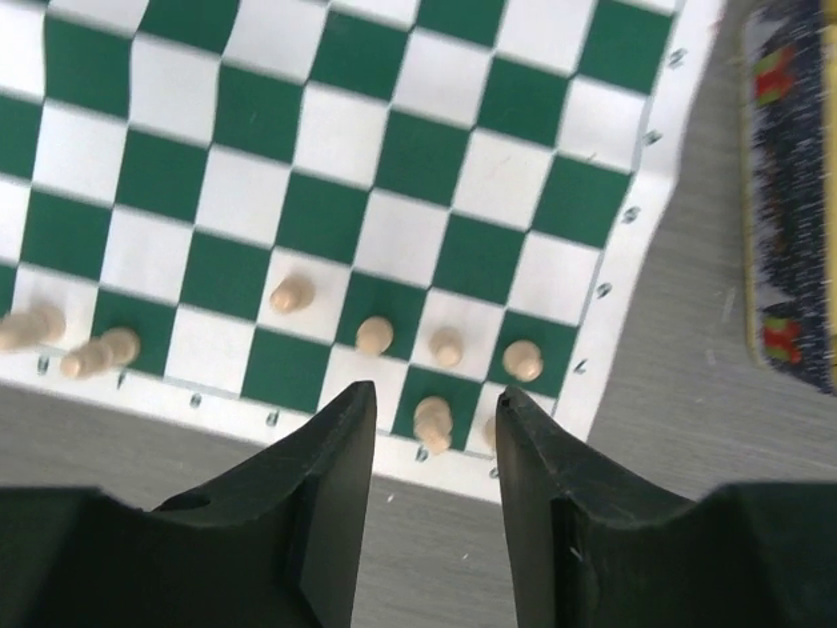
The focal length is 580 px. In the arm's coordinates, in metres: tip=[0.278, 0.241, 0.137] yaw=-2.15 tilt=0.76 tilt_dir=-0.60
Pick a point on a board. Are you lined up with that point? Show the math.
Board: pixel (409, 150)
Going straight down, the gripper lands at: (430, 335)
Gap right in the image ≈ -0.008 m
Gap up in the image ≈ 0.084 m
Image right, in the arm's axes = (cos(yaw), sin(yaw)) = (cos(-2.15), sin(-2.15)) = (-0.547, -0.837)
Image up, in the arm's axes = (-sin(yaw), cos(yaw)) = (0.837, -0.547)
Move = gap right × image right + gap up × image up = -0.008 × (-0.547, -0.837) + 0.084 × (0.837, -0.547) = (0.075, -0.039) m
Target = tip + move = (0.278, 0.241) + (0.075, -0.039) = (0.353, 0.202) m
Length of the move = √(0.075² + (-0.039)²) = 0.085 m
Lined up (within 0.02 m)? 0.085 ≥ 0.02, so no
